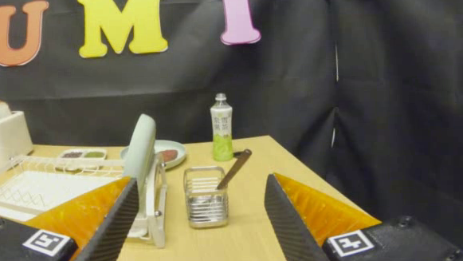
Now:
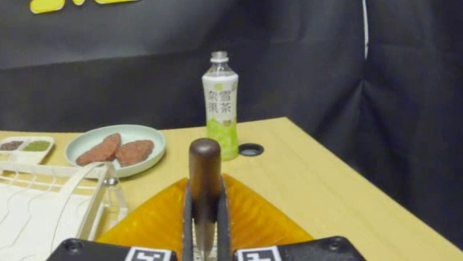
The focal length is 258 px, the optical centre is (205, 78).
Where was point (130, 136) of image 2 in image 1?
[160, 147]
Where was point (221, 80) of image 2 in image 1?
[222, 111]
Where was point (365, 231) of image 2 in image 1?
hidden
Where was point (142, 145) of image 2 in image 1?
[170, 153]
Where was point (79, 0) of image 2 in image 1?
[118, 49]
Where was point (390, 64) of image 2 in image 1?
[355, 94]
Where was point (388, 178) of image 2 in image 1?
[358, 183]
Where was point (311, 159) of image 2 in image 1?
[281, 160]
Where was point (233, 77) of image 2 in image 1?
[229, 108]
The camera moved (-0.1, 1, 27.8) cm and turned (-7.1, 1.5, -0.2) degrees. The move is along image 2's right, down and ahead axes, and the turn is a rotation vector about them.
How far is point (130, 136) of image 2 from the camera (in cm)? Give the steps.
Same point in image 1: (160, 147)
Lens distortion: too large to triangulate
Depth by eye ~ 57.7 cm
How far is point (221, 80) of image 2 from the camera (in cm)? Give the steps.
Same point in image 1: (222, 111)
Lens distortion: too large to triangulate
Depth by eye ~ 42.2 cm
